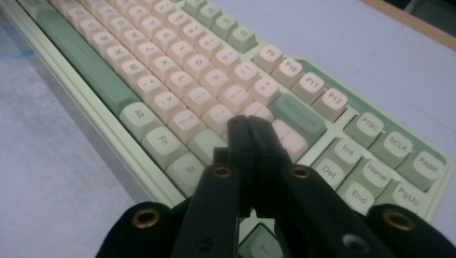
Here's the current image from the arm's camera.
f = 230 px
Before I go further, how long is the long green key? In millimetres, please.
37 mm

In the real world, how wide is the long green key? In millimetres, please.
17 mm

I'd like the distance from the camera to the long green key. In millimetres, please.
149 mm

